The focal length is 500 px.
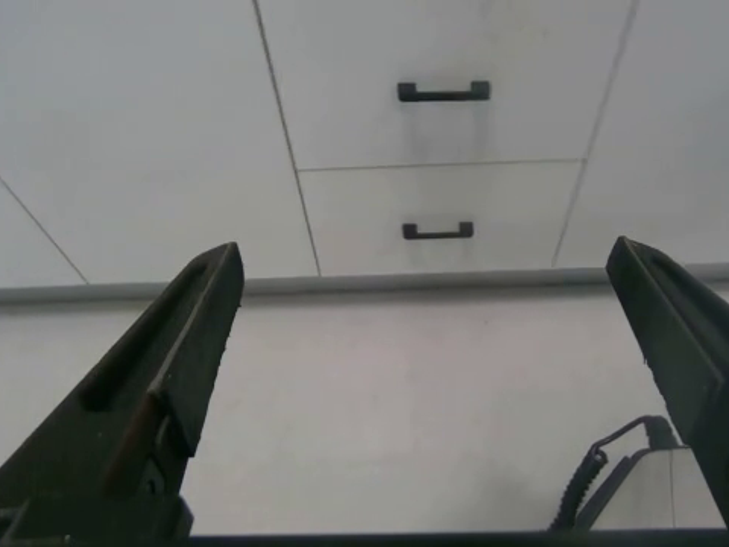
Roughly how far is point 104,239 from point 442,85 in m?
0.528

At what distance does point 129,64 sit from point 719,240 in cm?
84.5

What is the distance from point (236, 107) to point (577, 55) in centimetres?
37.6

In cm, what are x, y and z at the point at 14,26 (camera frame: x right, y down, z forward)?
(-34.5, -24.3, 50.0)

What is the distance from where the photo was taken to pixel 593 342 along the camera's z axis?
31.95 inches

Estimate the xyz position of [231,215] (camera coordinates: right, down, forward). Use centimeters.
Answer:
(-18.3, -8.1, 69.4)

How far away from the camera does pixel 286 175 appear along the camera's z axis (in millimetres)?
640

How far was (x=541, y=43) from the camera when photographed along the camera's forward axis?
0.499m

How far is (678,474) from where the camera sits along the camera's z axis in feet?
1.471

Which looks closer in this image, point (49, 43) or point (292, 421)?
point (49, 43)

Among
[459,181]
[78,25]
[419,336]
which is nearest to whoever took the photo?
[78,25]

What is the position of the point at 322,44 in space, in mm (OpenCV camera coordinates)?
(-42, -233, 507)

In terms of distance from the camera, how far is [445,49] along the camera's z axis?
50.7cm

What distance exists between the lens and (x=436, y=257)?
76.4cm

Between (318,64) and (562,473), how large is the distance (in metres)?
0.624

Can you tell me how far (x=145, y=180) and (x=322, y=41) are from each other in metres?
0.302

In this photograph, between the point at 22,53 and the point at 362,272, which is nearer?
the point at 22,53

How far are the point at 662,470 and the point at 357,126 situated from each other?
485 millimetres

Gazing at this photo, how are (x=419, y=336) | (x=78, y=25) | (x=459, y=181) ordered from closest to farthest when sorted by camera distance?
(x=78, y=25) < (x=459, y=181) < (x=419, y=336)

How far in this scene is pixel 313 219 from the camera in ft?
2.296

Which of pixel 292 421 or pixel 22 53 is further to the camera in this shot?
pixel 292 421

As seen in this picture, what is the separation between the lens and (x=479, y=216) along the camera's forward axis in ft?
2.272

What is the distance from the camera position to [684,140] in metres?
0.590
